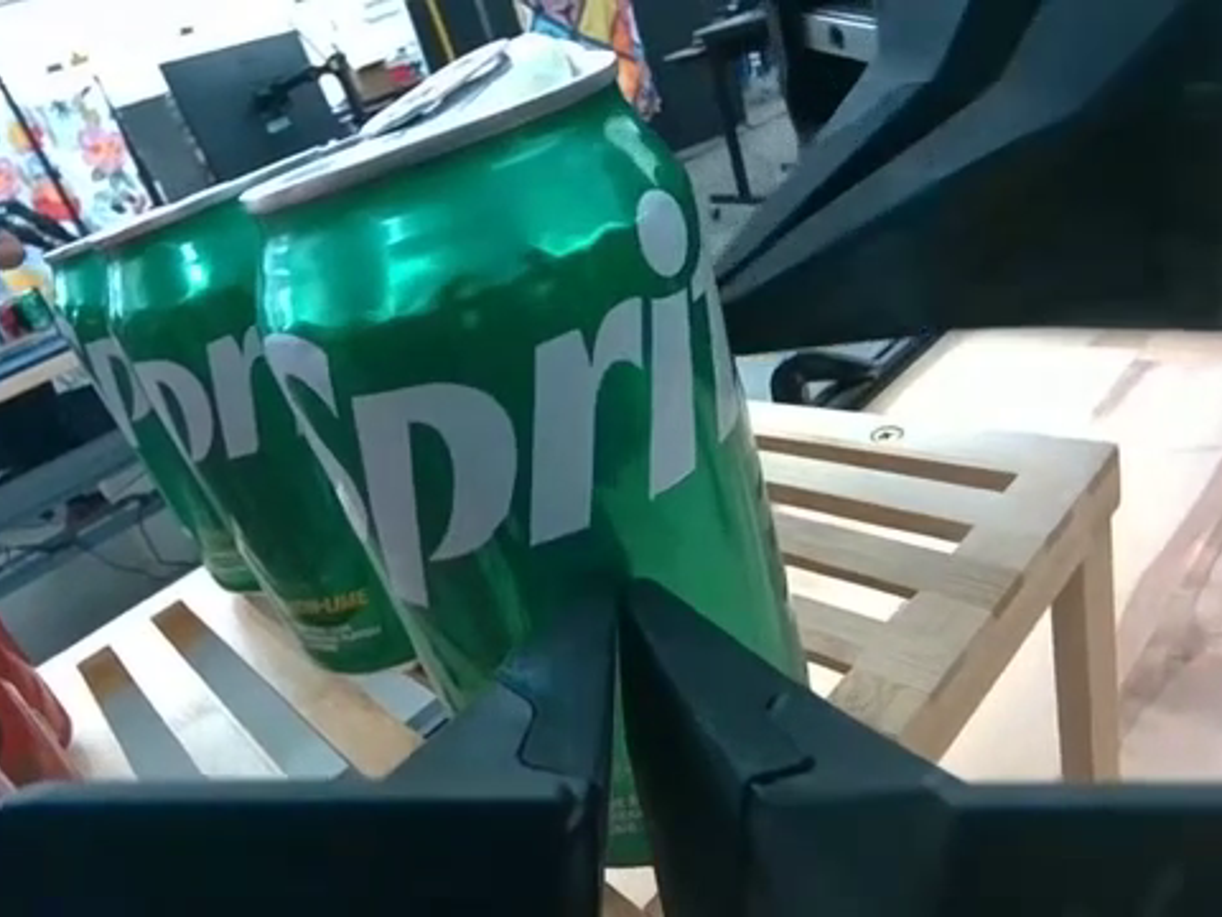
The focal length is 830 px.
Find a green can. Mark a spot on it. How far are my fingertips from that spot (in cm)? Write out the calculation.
Where the fingertips would meet: pixel (616, 610), depth ≈ 11.0 cm
Green can: pixel (87, 281), depth ≈ 22.1 cm
Ahead = object depth − fingertip depth = 22.1 − 11.0 = 11.1 cm
Right of the fingertips ≈ -13.2 cm
Down from the fingertips ≈ -6.9 cm
Straight-line distance = √(ahead² + right² + down²) = √(11.1² + (-13.2)² + (-6.9)²) = 18.6 cm
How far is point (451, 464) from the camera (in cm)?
10.4
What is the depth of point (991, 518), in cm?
19.4
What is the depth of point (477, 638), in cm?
11.8
